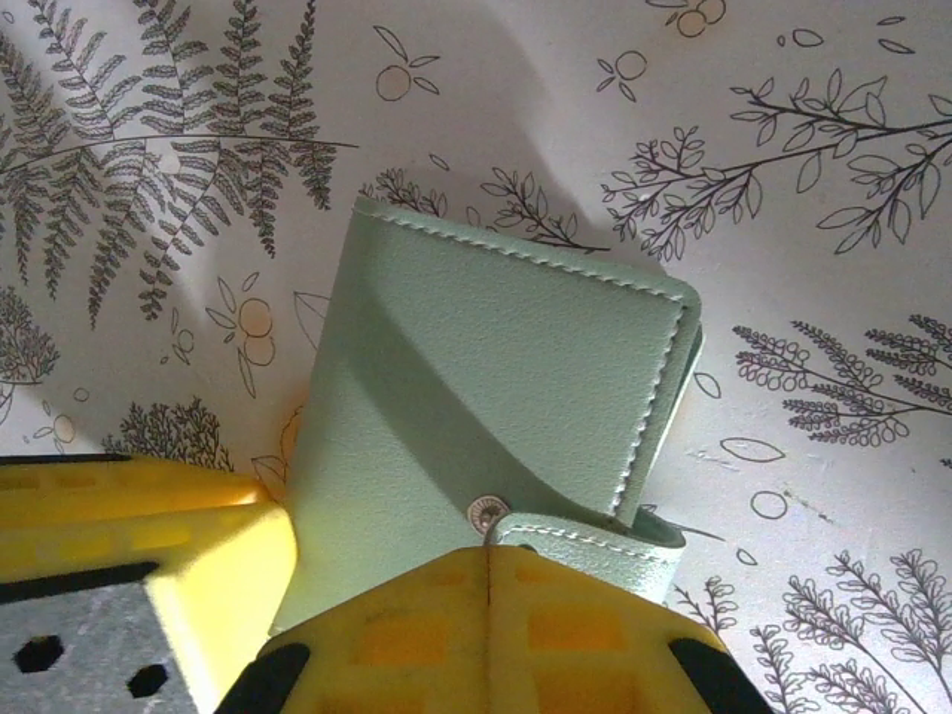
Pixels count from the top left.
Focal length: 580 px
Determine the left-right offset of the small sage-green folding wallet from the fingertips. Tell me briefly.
Close to 0.2 cm to the right.
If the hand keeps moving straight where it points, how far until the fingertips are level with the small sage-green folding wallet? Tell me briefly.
2.6 cm more.
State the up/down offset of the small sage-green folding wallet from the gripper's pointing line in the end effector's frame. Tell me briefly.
Move 2.2 cm up.
